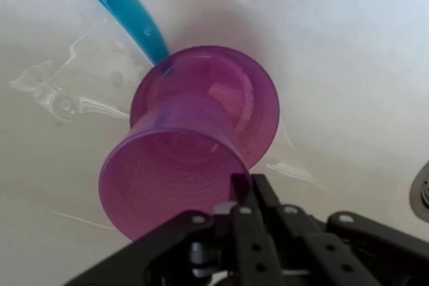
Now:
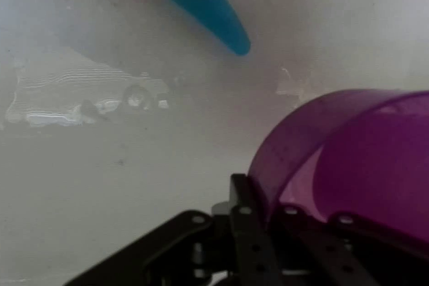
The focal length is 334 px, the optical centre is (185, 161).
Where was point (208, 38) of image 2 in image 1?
[139, 57]
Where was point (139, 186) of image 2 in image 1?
[66, 148]
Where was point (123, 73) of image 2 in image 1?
[75, 60]
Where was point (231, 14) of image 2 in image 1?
[158, 48]
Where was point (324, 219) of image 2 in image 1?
moved
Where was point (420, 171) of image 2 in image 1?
hidden
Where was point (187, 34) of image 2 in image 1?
[125, 50]
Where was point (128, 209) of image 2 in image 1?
[53, 163]
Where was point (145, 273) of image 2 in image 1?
on the gripper
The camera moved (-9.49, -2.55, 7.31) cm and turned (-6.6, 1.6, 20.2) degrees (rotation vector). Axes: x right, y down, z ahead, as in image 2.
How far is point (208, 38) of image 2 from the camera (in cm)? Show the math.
In image 1: (139, 57)
Lens distortion: small
With the camera's turn undone = (139, 57) rotated by (6.6, -1.6, -20.2) degrees = (86, 39)
Parallax in x = 86 - 208 = -122 px
Pixels from centre = 86 - 185 = -99 px
Depth = (focal length * move right - pixels from centre * move ahead) / parallax = (334 * (-9.49) - (-99) * 7.31) / (-122) = (-3169.66 - (-723.69)) / (-122) = -2445.97 / (-122) = 20.0 cm
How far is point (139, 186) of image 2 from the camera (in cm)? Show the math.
In image 1: (66, 148)
Lens distortion: small
With the camera's turn undone = (66, 148) rotated by (6.6, -1.6, -20.2) degrees = (51, 154)
Parallax in x = 51 - 139 = -88 px
Pixels from centre = 51 - 185 = -134 px
Depth = (focal length * move right - pixels from centre * move ahead) / parallax = (334 * (-9.49) - (-134) * 7.31) / (-88) = (-3169.66 - (-979.54)) / (-88) = -2190.12 / (-88) = 24.9 cm
